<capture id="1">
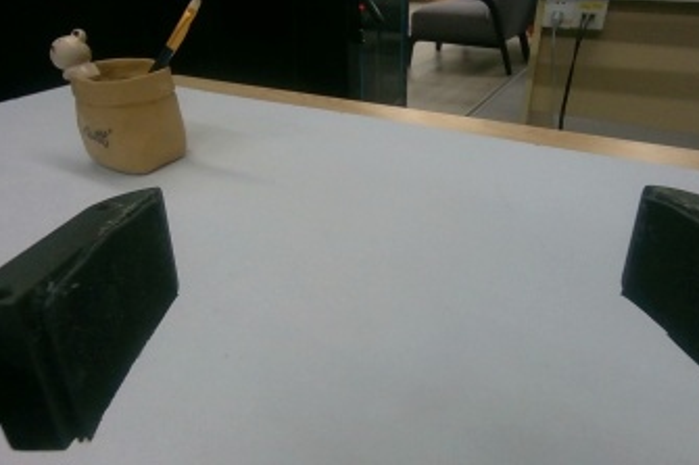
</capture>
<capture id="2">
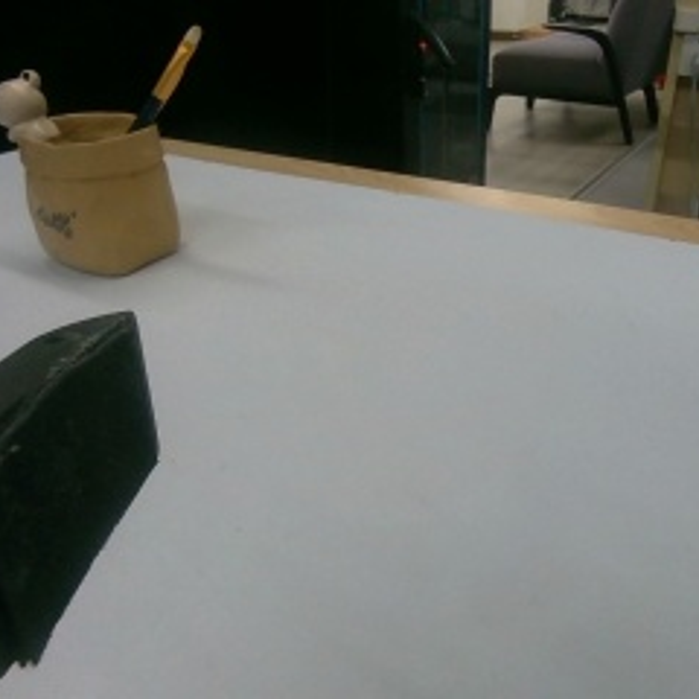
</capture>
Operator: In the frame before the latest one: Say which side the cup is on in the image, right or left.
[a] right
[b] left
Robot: b
